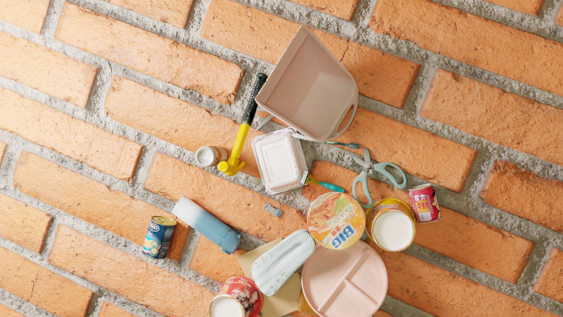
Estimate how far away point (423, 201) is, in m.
1.038
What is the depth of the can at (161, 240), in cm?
119.5
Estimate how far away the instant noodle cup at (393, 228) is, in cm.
106.7
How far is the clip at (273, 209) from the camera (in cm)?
116.4
